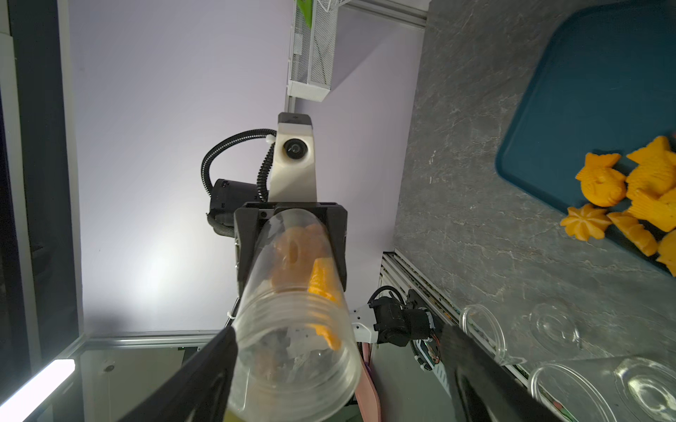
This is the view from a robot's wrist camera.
Suppose a toy car drives from the fish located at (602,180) straight to the photo's right side. Does it have to cross the middle of the photo?
No
Would taping a card over the left half of the image leave the fish mostly uncovered?
Yes
